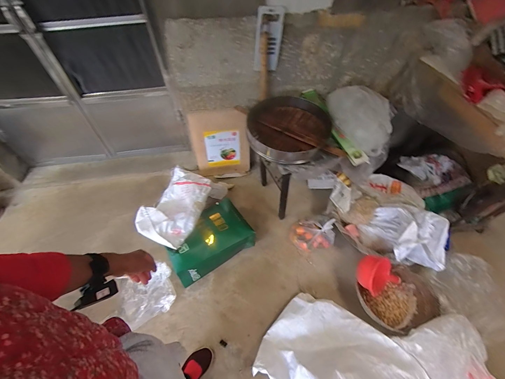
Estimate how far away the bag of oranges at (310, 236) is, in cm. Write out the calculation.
Edge pixels: (290, 234), (335, 234)
Physical size: about 24.7 cm
Apparent size = 335 - 290 = 45 px
Focal length: about 240 px
Depth = focal length * physical size / apparent size = 240 * 24.7 / 45 = 131.7 cm
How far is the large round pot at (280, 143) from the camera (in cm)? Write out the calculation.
Edge pixels: (246, 129), (331, 129)
Physical size: about 39.9 cm
Apparent size = 331 - 246 = 85 px
Depth = focal length * physical size / apparent size = 240 * 39.9 / 85 = 112.7 cm
